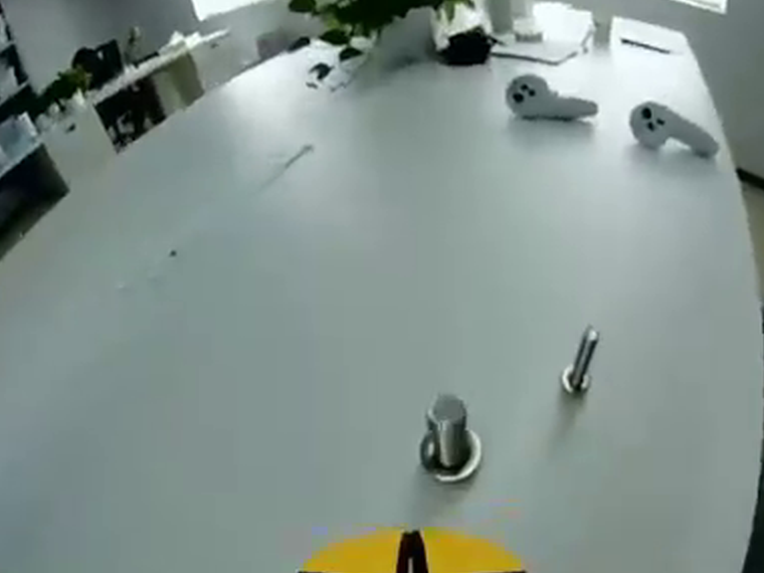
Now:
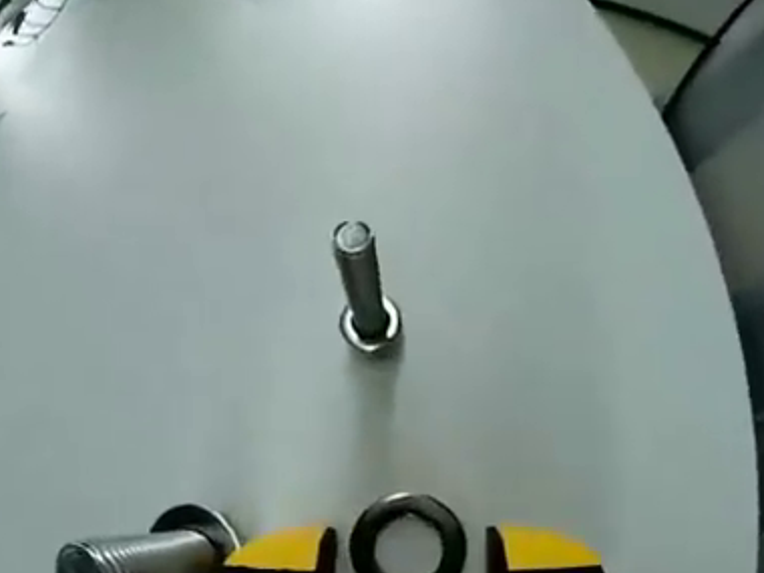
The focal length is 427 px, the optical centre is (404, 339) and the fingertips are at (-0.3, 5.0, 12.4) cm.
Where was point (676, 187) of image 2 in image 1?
[754, 387]
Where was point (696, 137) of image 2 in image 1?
out of view
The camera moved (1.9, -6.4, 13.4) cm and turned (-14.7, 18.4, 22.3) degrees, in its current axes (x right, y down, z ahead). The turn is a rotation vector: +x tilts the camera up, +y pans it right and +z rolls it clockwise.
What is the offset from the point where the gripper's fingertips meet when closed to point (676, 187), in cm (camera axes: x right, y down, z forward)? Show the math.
Match in image 1: (754, 387)
Lens distortion: too large to triangulate
Estimated depth ≈ 17.4 cm
Right of the camera ≈ 13.8 cm
Down from the camera ≈ -7.7 cm
From the fingertips = (right, down, depth) − fingertips = (13.8, -7.7, 17.4) − (-0.3, 5.0, 12.4) = (14.1, -12.7, 5.0) cm
Would the fingertips close on that exact spot? no
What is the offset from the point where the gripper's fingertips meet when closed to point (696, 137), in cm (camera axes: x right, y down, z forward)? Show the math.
Match in image 1: out of view, so can't triangulate
Estimated depth ≈ 19.1 cm
Right of the camera ≈ 17.7 cm
Down from the camera ≈ -12.2 cm
From the fingertips = (right, down, depth) − fingertips = (17.7, -12.2, 19.1) − (-0.3, 5.0, 12.4) = (18.0, -17.2, 6.7) cm
Would the fingertips close on that exact spot? no
